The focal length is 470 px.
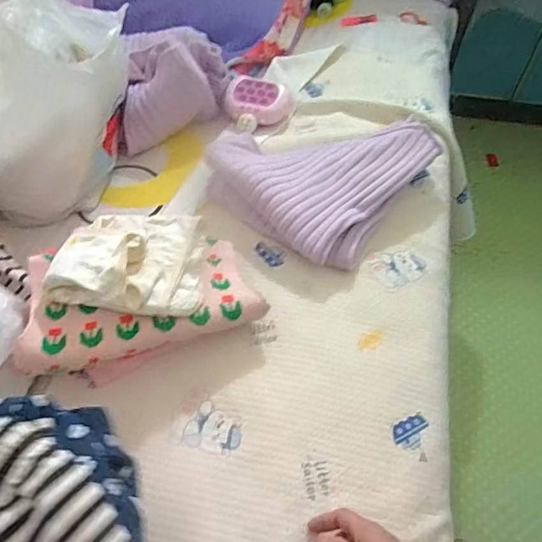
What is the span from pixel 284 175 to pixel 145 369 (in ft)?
1.07

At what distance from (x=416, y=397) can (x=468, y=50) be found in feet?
3.83

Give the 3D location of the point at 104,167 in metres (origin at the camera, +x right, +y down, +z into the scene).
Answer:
(-0.262, -0.163, 0.739)

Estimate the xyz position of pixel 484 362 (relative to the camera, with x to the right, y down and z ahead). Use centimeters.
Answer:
(50.3, 21.5, 110.7)

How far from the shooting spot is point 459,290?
123.2cm

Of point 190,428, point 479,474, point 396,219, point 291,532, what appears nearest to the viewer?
point 291,532

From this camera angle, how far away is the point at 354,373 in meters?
0.58

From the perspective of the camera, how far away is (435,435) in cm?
57.9

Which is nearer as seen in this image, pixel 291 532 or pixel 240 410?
pixel 291 532

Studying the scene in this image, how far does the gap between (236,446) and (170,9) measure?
0.81 meters

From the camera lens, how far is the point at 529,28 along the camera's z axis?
1.22 m

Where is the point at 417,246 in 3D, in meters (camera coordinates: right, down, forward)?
(0.216, -0.036, 0.695)

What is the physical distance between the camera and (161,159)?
802mm

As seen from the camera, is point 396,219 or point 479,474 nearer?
point 396,219

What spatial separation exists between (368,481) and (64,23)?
2.275 feet

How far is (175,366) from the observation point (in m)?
0.59

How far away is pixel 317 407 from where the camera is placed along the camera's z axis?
0.56 meters

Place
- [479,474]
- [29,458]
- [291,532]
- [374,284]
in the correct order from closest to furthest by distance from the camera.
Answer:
[29,458], [291,532], [374,284], [479,474]

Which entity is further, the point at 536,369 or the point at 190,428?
the point at 536,369

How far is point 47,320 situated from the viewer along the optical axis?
0.53 m

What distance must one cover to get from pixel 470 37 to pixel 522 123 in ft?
1.01

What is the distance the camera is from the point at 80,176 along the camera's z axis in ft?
2.27

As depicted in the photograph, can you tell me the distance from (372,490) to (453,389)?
63.9 cm
